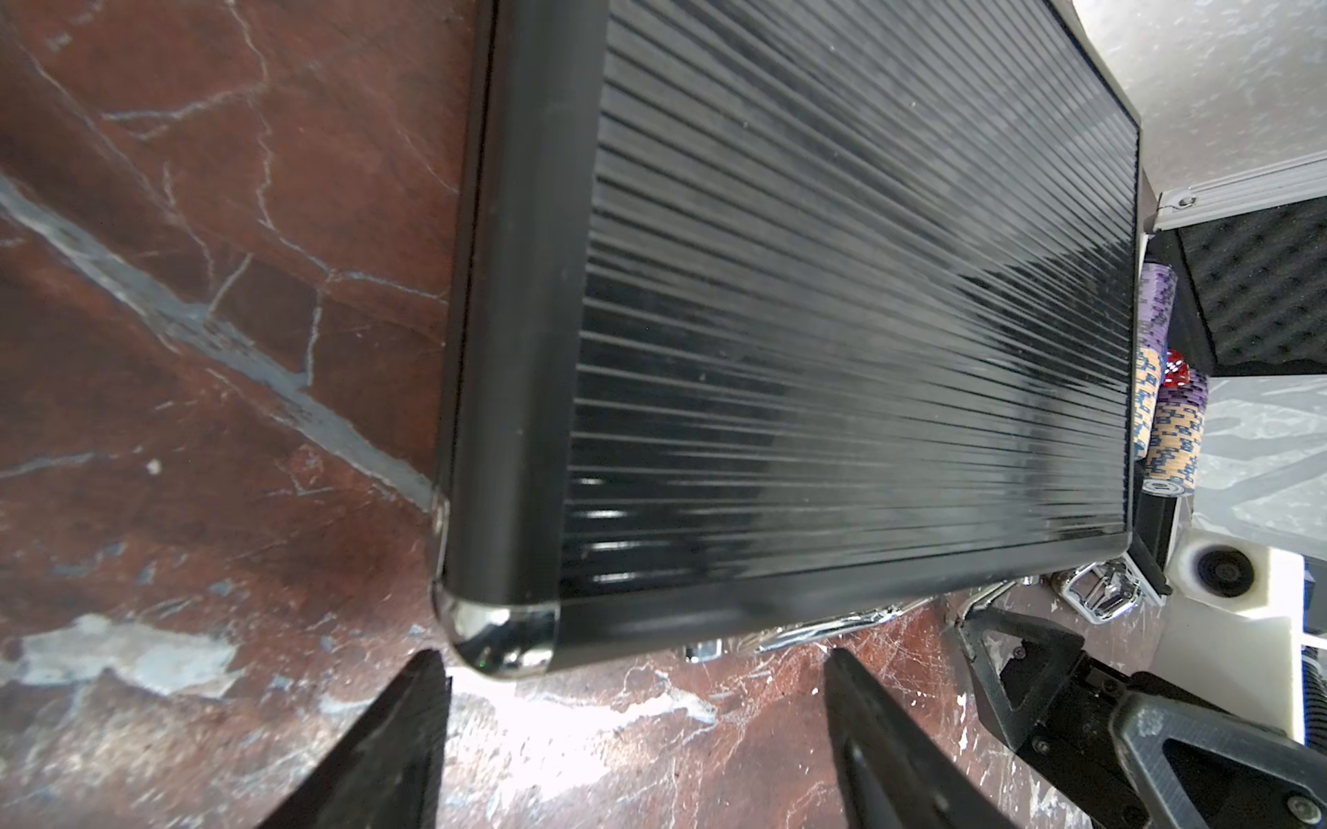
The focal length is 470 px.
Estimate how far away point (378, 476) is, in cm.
11.4
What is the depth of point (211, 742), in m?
0.099
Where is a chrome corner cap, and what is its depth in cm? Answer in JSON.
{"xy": [500, 637], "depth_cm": 6.8}
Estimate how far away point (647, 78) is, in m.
0.084
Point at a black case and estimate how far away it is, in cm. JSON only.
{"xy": [790, 340], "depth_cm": 10.5}
